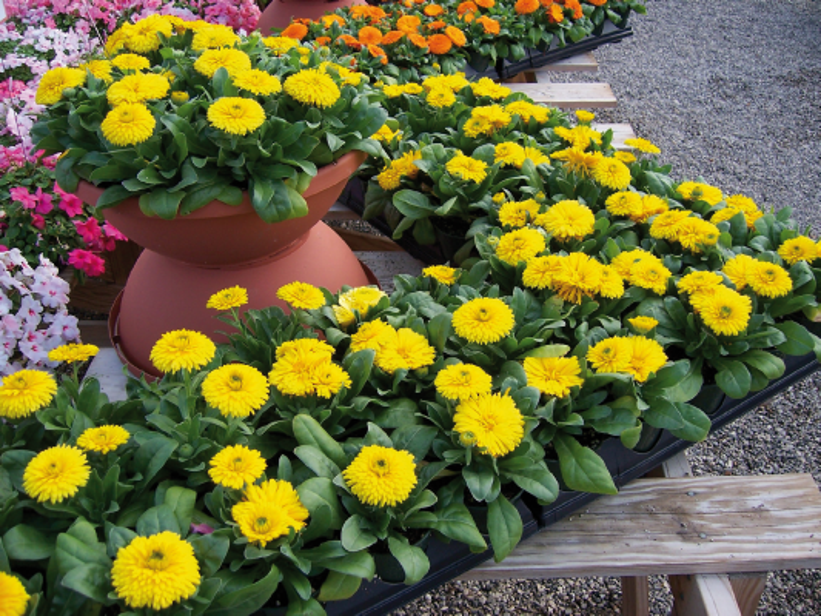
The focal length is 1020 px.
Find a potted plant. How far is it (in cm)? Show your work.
Position in the image: (211, 167)
Endpoints: (33, 130), (338, 191)
Span in the image = sqrt((338 - 33)^2 + (191 - 130)^2) = 311 px
True span ≈ 33.9 cm
Depth = focal length * true span / span in the image = 1020 * 33.9 / 311 = 111.2 cm
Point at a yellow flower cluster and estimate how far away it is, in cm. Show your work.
Position in the image: (627, 356)
Endpoints: (587, 354), (666, 358)
Span in the image = sqrt((666 - 587)^2 + (358 - 354)^2) = 79 px
True span ≈ 7.9 cm
Depth = focal length * true span / span in the image = 1020 * 7.9 / 79 = 102.0 cm
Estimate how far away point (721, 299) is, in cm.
106.2
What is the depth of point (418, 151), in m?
1.343
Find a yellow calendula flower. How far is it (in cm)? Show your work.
Position in the image: (156, 572)
Endpoints: (111, 582), (196, 561)
Span in the image = sqrt((196 - 111)^2 + (582 - 561)^2) = 88 px
True span ≈ 6.8 cm
Depth = focal length * true span / span in the image = 1020 * 6.8 / 88 = 78.8 cm
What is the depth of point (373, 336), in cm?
103.1
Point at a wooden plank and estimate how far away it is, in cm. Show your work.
Position in the image: (569, 94)
Endpoints: (507, 85), (616, 100)
Span in the image = sqrt((616 - 507)^2 + (100 - 85)^2) = 110 px
True span ≈ 21.1 cm
Depth = focal length * true span / span in the image = 1020 * 21.1 / 110 = 195.7 cm
